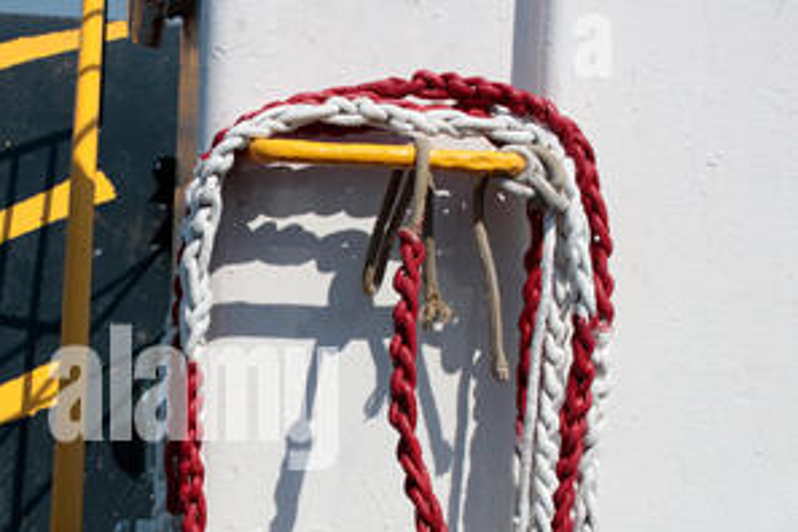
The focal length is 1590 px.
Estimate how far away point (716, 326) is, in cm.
226.2
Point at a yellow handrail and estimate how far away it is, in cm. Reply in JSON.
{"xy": [380, 154], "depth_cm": 204.6}
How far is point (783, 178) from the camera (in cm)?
226.0
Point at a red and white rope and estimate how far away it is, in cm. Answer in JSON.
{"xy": [541, 455], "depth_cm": 208.5}
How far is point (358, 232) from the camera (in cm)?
214.1
